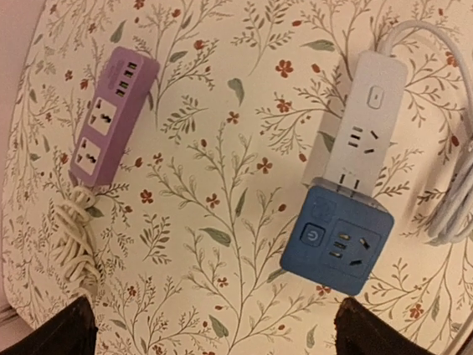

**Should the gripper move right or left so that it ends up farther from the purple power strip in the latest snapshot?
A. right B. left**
A. right

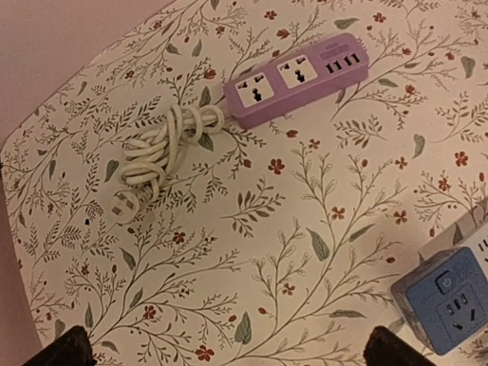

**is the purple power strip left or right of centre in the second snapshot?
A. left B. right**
B. right

